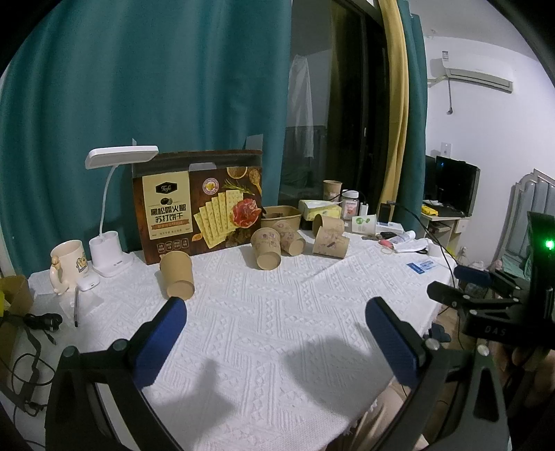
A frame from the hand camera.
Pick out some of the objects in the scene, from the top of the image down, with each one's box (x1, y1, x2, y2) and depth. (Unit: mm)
- teal curtain: [393, 0, 427, 231], 1036 mm
- white desk lamp: [85, 146, 159, 277], 406 mm
- cracker box: [133, 150, 262, 264], 478 mm
- black monitor: [423, 155, 437, 200], 1474 mm
- brown paper cup: [323, 180, 342, 201], 788 mm
- yellow tissue pack: [298, 200, 341, 221], 667 mm
- yellow tissue pack: [421, 205, 438, 216], 1098 mm
- brown paper bowl: [261, 206, 301, 230], 753 mm
- brown paper cup: [312, 214, 344, 237], 631 mm
- brown paper cup: [272, 220, 306, 256], 526 mm
- brown paper cup: [313, 227, 350, 258], 522 mm
- brown paper cup: [251, 228, 281, 270], 484 mm
- brown paper cup: [160, 250, 195, 300], 366 mm

